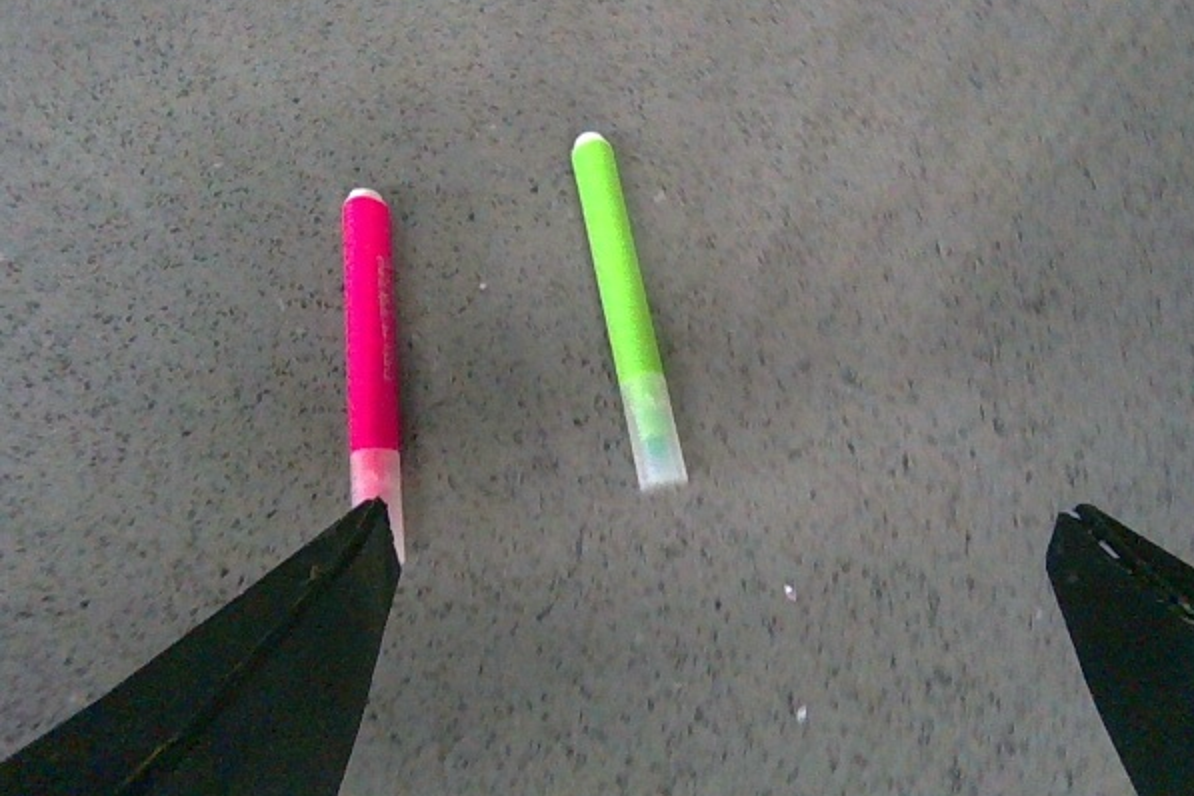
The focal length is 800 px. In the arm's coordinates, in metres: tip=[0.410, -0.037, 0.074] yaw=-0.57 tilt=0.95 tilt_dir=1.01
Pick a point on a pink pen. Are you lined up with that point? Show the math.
Pink pen: at (371, 339)
Going straight down, the gripper lands at: (669, 629)
Error right in the picture: about -0.097 m
Error up in the picture: about 0.086 m
Picture right, in the arm's axes = (cos(yaw), sin(yaw)) = (cos(-0.57), sin(-0.57)) = (0.842, -0.540)
Picture up, in the arm's axes = (-sin(yaw), cos(yaw)) = (0.540, 0.842)
Move = error right * picture right + error up * picture up = -0.097 * (0.842, -0.540) + 0.086 * (0.540, 0.842) = (-0.035, 0.125) m
New position = tip + move = (0.410, -0.037) + (-0.035, 0.125) = (0.375, 0.088) m
Distance to move = sqrt((-0.035)^2 + 0.125^2) = 0.130 m
Lined up (within 0.02 m)? 0.130 >= 0.02, so no
